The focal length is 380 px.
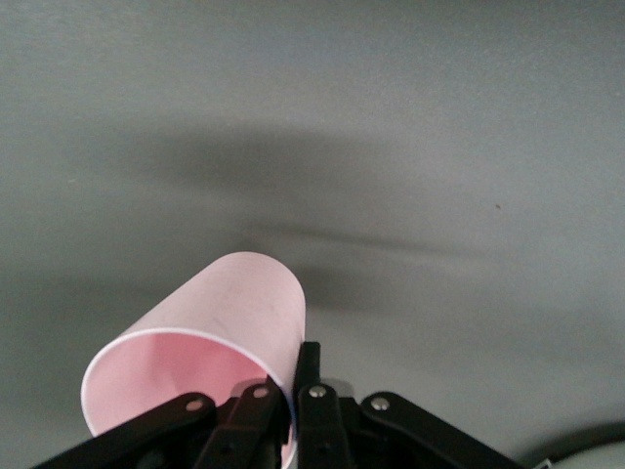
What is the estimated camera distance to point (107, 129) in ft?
0.739

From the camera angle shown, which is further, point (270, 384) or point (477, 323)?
point (477, 323)

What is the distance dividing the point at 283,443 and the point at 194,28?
0.673ft

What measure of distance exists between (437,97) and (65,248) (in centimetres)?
25.7

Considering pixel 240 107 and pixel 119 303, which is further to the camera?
pixel 119 303

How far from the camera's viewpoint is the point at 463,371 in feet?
0.880

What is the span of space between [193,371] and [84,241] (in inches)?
4.92

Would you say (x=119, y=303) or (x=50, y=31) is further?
(x=119, y=303)

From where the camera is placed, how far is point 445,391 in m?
0.275

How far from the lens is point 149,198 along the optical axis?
0.783ft

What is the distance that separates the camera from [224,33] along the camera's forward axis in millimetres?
203

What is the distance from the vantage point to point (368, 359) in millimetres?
270

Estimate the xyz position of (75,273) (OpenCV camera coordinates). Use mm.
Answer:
(-167, 26, 262)

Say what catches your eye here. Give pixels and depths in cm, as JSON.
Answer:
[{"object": "cup", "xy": [210, 337], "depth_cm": 11.7}]

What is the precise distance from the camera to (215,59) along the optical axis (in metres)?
0.207

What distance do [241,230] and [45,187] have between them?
13.0 cm

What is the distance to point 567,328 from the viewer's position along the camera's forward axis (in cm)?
25.0

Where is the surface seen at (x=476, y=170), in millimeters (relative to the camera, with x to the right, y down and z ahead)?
(93, -38, 218)
